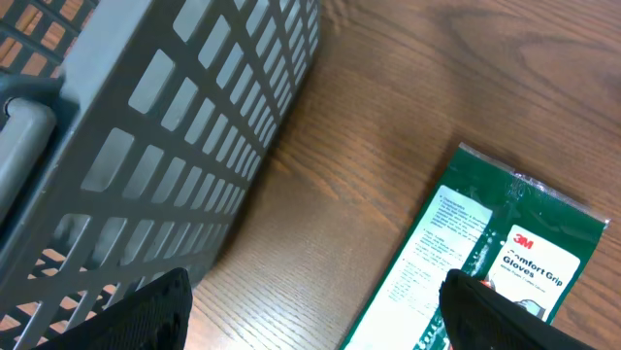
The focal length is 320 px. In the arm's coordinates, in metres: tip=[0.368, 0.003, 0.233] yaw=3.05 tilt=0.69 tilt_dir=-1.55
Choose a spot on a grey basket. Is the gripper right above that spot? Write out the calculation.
Grey basket: pixel (184, 69)
Spot straight below the gripper: (333, 260)
Error right in the picture ≈ -0.066 m
Error up in the picture ≈ 0.096 m
Picture right, in the arm's axes = (cos(yaw), sin(yaw)) = (cos(3.05), sin(3.05)) = (-0.996, 0.091)
Picture up, in the arm's axes = (-sin(yaw), cos(yaw)) = (-0.091, -0.996)
Move = error right · picture right + error up · picture up = -0.066 · (-0.996, 0.091) + 0.096 · (-0.091, -0.996) = (0.057, -0.102) m
Target = tip + move = (0.368, 0.003) + (0.057, -0.102) = (0.425, -0.099) m
Length of the move = √(0.057² + (-0.102)²) = 0.117 m
Lined up (within 0.02 m)? 0.117 ≥ 0.02, so no
